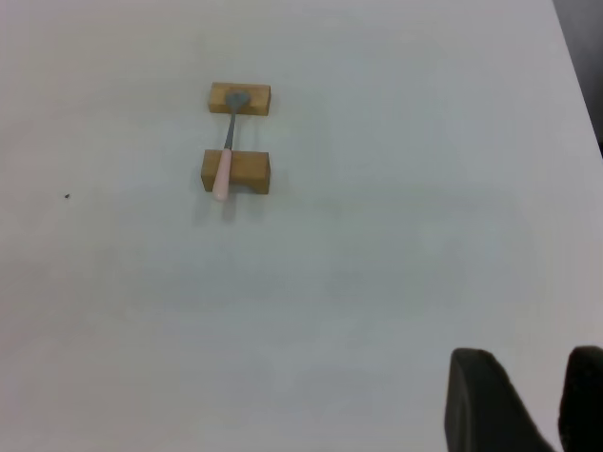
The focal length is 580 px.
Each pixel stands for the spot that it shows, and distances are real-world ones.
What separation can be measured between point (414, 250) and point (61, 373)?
320 mm

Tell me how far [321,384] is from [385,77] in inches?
13.69

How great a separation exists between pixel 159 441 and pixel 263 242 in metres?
0.190

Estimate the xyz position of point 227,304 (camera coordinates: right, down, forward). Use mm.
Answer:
(-65, 68, 504)

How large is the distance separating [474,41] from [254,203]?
0.328m

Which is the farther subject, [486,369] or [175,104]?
[175,104]

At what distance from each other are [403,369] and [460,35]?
0.404 meters

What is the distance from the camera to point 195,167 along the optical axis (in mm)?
578

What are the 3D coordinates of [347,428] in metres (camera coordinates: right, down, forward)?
(0.036, 0.158, 0.453)

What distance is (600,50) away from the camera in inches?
36.65

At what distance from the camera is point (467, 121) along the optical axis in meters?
0.610

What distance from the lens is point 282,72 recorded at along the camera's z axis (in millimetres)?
644

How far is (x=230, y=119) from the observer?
611 mm

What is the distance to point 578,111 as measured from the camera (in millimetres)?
618

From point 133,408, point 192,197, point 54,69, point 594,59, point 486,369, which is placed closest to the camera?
point 486,369

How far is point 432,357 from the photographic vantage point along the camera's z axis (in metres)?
0.482

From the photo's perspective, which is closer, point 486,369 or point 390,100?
point 486,369

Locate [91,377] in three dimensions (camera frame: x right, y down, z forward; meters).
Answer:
(-0.170, 0.123, 0.471)

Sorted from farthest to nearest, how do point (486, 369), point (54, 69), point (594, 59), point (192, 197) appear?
point (594, 59) > point (54, 69) > point (192, 197) > point (486, 369)

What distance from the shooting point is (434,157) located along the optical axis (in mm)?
586

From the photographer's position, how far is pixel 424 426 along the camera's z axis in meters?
0.454

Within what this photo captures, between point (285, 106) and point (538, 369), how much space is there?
0.354 metres
